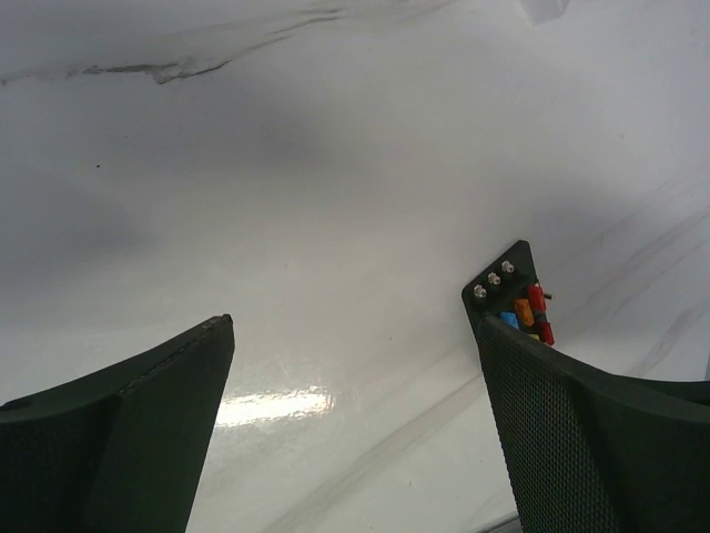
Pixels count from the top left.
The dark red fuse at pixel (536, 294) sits 19 cm from the gripper's fingertips.
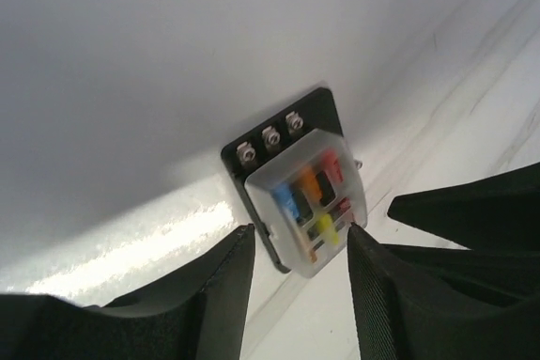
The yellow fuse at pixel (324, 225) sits 4 cm from the gripper's fingertips.
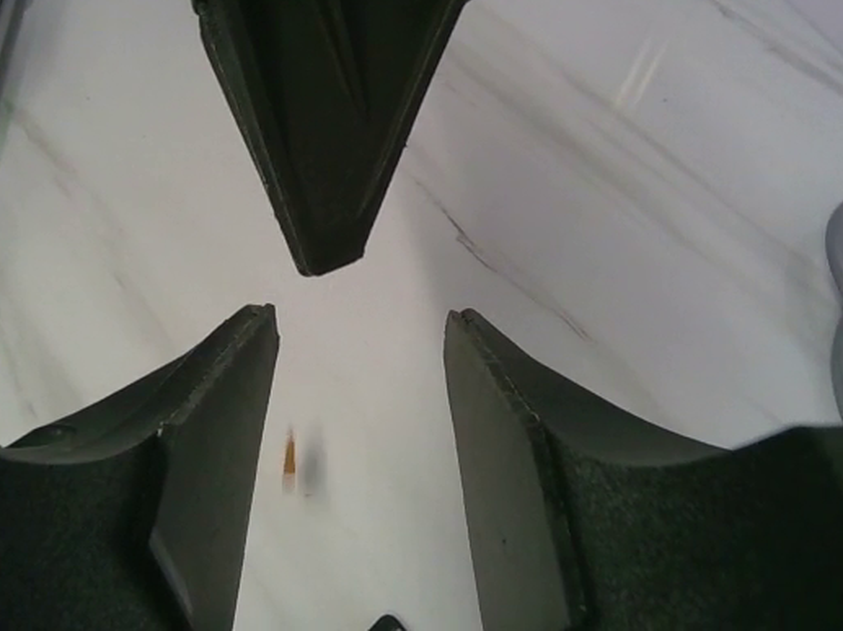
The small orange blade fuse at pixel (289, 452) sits 16 cm from the gripper's fingertips.
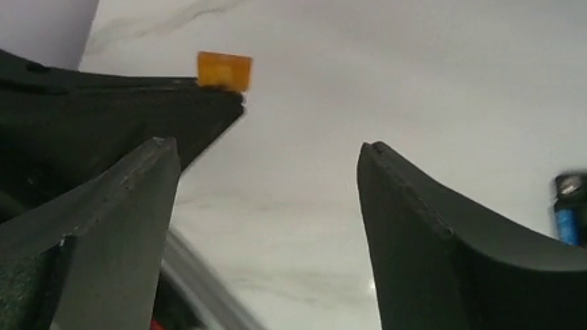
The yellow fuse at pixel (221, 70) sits 4 cm from the gripper's fingertips.
